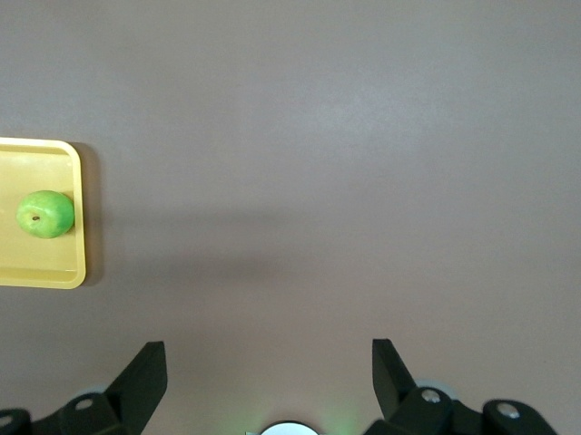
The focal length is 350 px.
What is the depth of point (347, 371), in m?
0.670
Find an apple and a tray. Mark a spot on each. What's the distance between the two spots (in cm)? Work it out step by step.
Apple: at (45, 213), depth ~ 56.2 cm
Tray: at (34, 165), depth ~ 60.9 cm
Gap across the image ~ 10.0 cm
Depth gap = 60.9 - 56.2 = 4.7 cm
Straight-line distance = sqrt(gap across the image**2 + depth gap**2) = sqrt(10.0**2 + 4.7**2) = 11.0 cm
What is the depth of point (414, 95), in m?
0.577
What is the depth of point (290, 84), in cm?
58.1
